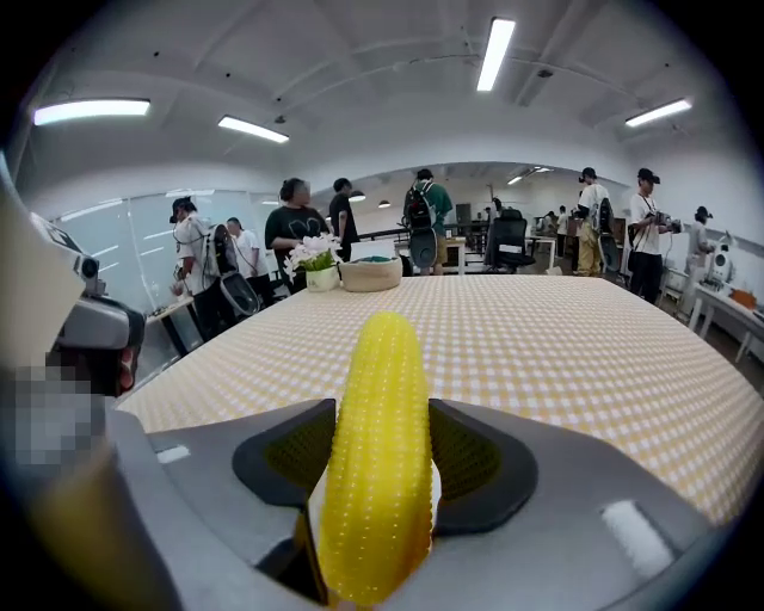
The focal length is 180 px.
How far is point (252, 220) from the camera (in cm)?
283.3
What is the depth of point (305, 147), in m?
2.89
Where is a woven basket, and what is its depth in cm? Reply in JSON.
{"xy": [362, 277], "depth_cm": 51.7}
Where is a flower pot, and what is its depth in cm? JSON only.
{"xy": [322, 281], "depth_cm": 60.2}
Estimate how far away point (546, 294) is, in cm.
36.5
